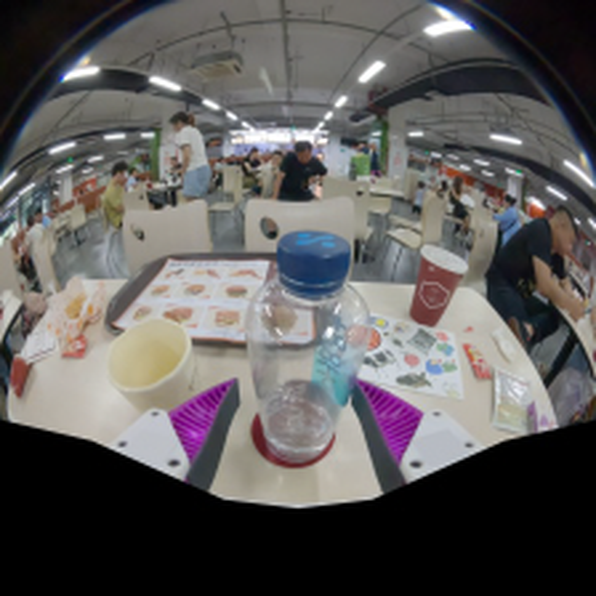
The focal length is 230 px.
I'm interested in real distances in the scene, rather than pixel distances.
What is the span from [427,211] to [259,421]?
1722 millimetres

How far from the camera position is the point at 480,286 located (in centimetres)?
107.3

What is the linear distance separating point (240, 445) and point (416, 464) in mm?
202

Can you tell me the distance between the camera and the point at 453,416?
22.1 cm

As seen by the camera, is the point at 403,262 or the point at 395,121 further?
the point at 395,121

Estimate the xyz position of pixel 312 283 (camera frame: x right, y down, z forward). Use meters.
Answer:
(0.005, -0.005, 0.089)

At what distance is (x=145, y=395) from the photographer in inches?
5.36

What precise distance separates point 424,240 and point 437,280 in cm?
149.2

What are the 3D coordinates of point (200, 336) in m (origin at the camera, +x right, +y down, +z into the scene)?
(-0.146, 0.059, 0.319)

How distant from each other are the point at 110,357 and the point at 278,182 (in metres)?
2.449

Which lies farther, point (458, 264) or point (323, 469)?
point (458, 264)

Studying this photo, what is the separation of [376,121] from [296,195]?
217.14 inches

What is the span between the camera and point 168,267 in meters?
0.504

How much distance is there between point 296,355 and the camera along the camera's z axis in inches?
3.68

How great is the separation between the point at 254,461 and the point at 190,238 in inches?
26.37

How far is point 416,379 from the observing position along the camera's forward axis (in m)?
0.277

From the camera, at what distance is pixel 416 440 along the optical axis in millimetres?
70

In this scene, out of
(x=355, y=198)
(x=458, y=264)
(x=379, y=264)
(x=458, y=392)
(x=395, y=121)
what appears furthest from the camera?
(x=395, y=121)

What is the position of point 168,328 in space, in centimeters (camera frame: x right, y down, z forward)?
(-13.2, 3.2, 20.7)

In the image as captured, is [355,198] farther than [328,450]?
Yes

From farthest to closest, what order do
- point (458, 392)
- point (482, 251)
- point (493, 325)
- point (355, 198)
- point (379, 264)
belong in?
1. point (379, 264)
2. point (355, 198)
3. point (482, 251)
4. point (493, 325)
5. point (458, 392)

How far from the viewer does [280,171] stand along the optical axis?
2218mm

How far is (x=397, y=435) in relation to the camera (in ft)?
0.263
